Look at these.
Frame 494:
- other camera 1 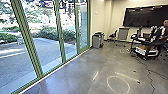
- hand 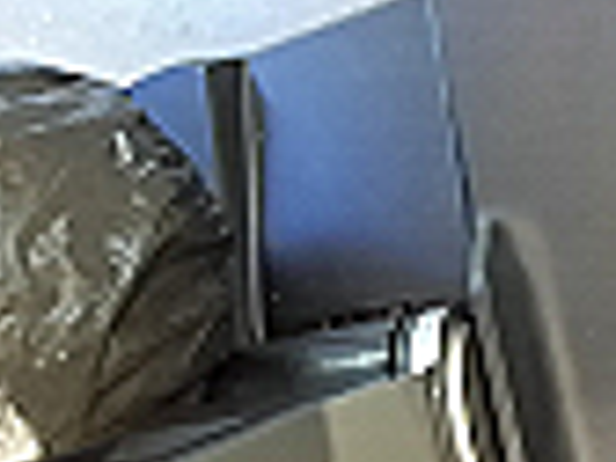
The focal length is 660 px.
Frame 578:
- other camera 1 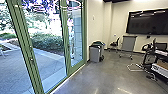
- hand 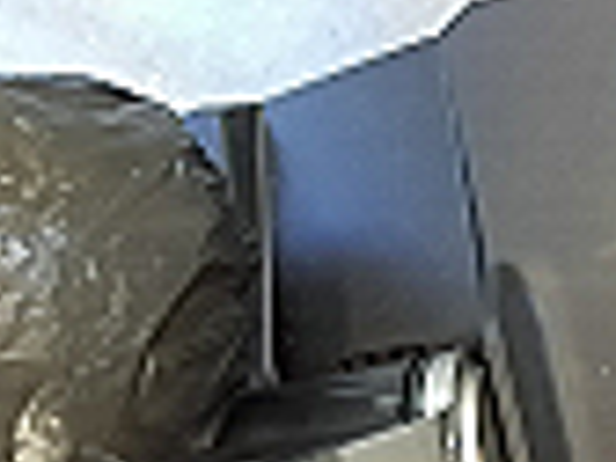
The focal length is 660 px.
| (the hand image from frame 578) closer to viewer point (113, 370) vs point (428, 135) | point (113, 370) |
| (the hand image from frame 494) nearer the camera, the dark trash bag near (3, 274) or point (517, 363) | dark trash bag near (3, 274) |
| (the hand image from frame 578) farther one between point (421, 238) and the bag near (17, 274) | point (421, 238) |
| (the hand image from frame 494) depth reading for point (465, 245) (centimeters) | 43.1 |
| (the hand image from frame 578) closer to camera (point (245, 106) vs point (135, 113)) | point (135, 113) |
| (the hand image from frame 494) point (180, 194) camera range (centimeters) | 37.2 |
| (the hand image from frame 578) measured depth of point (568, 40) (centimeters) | 41.0 |
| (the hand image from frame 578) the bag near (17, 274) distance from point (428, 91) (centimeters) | 30.9 |
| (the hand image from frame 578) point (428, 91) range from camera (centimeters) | 49.1 |
